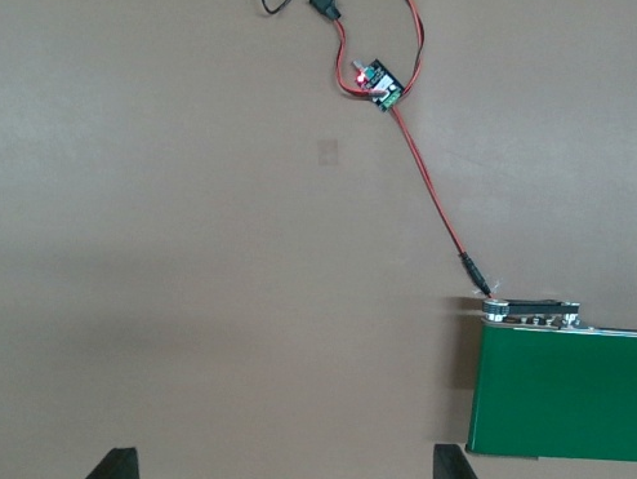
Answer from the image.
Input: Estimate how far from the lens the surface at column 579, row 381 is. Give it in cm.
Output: 54.7
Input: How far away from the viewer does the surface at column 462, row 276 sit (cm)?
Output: 60.5
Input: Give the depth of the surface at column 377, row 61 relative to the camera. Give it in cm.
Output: 57.5
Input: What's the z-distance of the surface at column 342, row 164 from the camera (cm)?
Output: 58.9
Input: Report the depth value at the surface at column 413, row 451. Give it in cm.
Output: 62.4
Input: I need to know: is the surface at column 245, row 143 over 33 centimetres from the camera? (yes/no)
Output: yes
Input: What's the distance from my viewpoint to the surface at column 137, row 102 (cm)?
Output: 57.8
